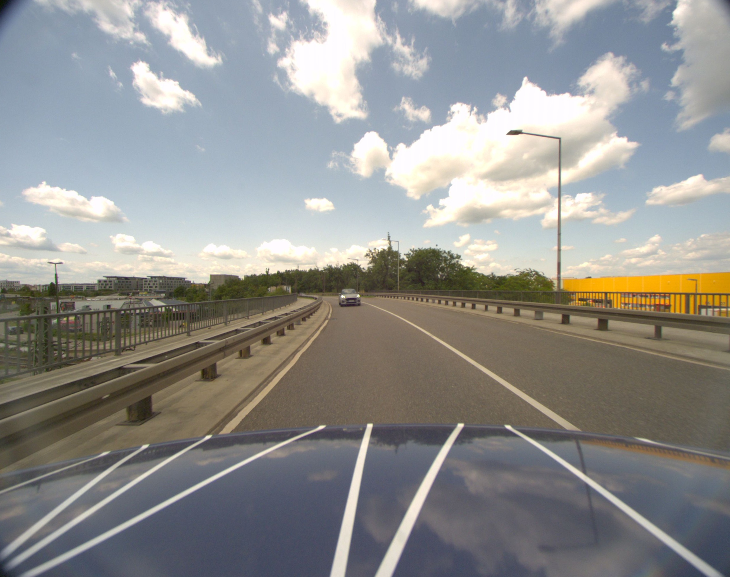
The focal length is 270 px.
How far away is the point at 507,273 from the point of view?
53.0m

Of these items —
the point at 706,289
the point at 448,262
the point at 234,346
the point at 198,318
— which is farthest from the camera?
the point at 706,289

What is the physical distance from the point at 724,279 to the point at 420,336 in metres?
113

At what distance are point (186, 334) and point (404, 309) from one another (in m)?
13.4

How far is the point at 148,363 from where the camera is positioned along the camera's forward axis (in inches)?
227

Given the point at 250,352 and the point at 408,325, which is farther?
the point at 408,325

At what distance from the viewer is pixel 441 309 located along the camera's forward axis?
17.9 m

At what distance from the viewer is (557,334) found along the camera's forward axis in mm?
7933

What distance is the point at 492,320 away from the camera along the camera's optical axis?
457 inches

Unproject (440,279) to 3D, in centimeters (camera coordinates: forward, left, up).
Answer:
(4102, -1168, 133)

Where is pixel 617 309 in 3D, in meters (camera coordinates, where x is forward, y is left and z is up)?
(9.62, -9.25, -0.75)

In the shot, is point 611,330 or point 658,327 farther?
point 611,330

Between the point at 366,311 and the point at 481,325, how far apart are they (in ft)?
31.2

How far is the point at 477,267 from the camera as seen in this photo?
5564 cm

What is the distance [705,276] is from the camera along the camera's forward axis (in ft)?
243

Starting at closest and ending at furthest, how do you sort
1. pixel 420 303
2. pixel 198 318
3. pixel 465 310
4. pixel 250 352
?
pixel 250 352 → pixel 198 318 → pixel 465 310 → pixel 420 303

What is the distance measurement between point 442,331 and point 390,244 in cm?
3991

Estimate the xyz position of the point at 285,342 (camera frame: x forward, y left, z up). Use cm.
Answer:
(822, 239, -162)

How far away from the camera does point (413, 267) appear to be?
159 feet

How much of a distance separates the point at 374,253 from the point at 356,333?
43802 mm

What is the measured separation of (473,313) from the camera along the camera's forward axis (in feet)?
46.8

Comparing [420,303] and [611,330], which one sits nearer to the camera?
[611,330]

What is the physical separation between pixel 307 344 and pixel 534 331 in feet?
24.5
